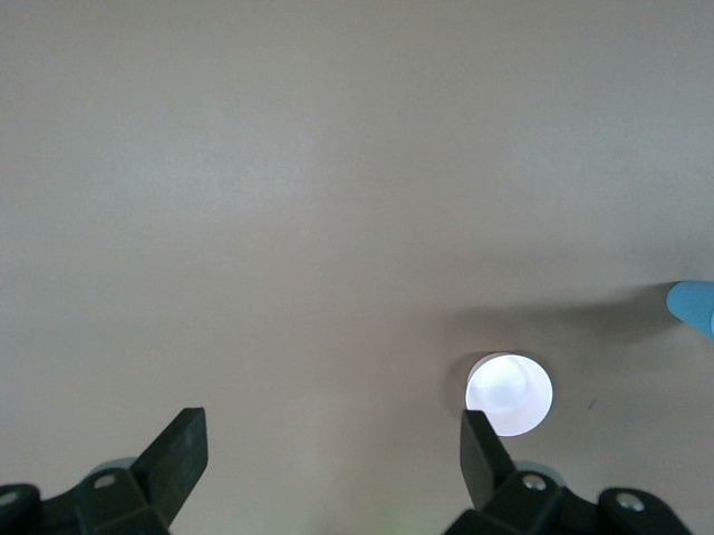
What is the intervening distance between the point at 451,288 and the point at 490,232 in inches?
3.74

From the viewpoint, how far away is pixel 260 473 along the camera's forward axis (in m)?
0.67

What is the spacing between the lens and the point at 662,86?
568mm

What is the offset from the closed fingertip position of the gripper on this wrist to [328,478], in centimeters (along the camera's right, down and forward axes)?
(-3.9, 25.7, 50.1)

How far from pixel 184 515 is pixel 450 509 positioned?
42.0 cm

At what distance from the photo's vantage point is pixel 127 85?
1.928ft

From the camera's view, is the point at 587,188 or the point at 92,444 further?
the point at 92,444

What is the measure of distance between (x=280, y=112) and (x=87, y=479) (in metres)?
0.55

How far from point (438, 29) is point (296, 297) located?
0.41 m

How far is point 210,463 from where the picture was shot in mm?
667

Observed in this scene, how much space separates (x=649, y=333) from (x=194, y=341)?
66.3 centimetres

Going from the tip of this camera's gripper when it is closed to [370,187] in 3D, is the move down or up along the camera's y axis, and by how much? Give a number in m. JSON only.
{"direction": "up", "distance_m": 0.179}

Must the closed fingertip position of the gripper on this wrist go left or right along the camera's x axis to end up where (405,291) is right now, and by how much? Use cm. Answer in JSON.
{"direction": "right", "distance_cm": 7.5}

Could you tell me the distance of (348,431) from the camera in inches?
25.69

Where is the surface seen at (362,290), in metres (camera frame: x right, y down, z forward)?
(0.002, 0.026, 0.620)

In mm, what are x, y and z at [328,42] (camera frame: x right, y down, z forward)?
(-42, -306, 572)

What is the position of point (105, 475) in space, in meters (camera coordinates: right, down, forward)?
(-0.062, 0.050, 0.105)

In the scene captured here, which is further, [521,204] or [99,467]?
[99,467]

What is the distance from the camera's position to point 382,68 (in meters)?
0.57

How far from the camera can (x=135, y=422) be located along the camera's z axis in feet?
2.17

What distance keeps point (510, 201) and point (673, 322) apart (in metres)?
0.30

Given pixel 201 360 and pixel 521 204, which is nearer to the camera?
pixel 521 204

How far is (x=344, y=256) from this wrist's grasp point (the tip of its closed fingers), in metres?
0.46

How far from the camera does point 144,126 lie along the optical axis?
595mm

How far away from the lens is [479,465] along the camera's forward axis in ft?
0.41
